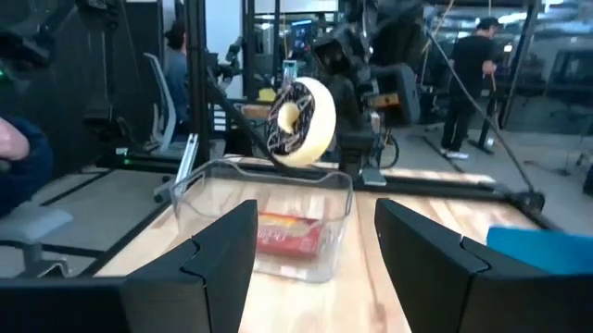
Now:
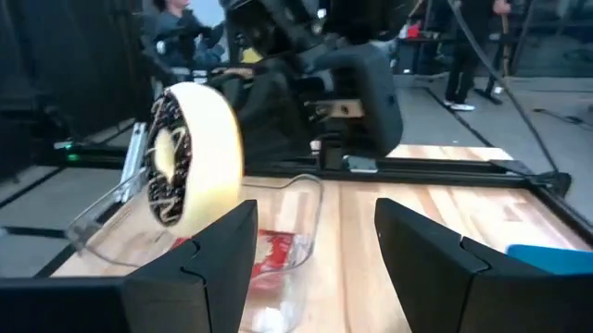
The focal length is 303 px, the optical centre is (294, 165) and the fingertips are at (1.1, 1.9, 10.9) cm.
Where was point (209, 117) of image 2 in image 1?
[320, 94]
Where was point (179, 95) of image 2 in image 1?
[304, 82]
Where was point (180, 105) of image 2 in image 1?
[306, 86]
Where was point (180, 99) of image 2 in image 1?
[306, 84]
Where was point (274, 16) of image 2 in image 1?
[344, 49]
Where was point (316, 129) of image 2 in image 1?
[365, 116]
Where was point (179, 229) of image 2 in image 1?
[294, 158]
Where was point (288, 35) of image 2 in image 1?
[350, 61]
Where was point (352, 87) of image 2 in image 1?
[392, 88]
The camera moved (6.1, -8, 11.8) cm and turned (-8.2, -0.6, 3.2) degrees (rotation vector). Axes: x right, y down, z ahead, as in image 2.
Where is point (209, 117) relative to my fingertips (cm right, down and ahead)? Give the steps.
Match in image 1: (320, 94)
Lens distortion: small
With the camera's turn undone = (320, 94) rotated by (8.2, 0.6, -3.2) degrees = (319, 45)
Shift in x = 319 - 209 = 110 px
Pixels from centre = 319 - 294 = 25 px
Depth = (focal length · move right - pixels from centre · move ahead) / shift = (303 · 6.1 - 25 · 11.8) / 110 = (1848.3 - 295) / 110 = 1553.3 / 110 = 14.1 cm
Right of the camera = (x - centre x) · depth / focal length = (209 - 294) · 14.1 / 303 = -4.0 cm
Down from the camera = (y - centre y) · depth / focal length = (117 - 165) · 14.1 / 303 = -2.2 cm
Offset = (right, down, depth) - fingertips = (-4.0, -2.2, 14.1) - (1.1, 1.9, 10.9) = (-5.1, -4.1, 3.2) cm
Is that point where the fingertips would close? no
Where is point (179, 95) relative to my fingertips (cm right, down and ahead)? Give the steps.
Match in image 1: (304, 82)
Lens distortion: small
With the camera's turn undone = (304, 82) rotated by (8.2, 0.6, -3.2) degrees = (302, 33)
Shift in x = 302 - 179 = 123 px
Pixels from centre = 302 - 294 = 8 px
Depth = (focal length · move right - pixels from centre · move ahead) / shift = (303 · 6.1 - 8 · 11.8) / 123 = (1848.3 - 94.4) / 123 = 1753.9 / 123 = 14.3 cm
Right of the camera = (x - centre x) · depth / focal length = (179 - 294) · 14.3 / 303 = -5.4 cm
Down from the camera = (y - centre y) · depth / focal length = (95 - 165) · 14.3 / 303 = -3.3 cm
Offset = (right, down, depth) - fingertips = (-5.4, -3.3, 14.3) - (1.1, 1.9, 10.9) = (-6.5, -5.2, 3.4) cm
Is that point where the fingertips would close? no
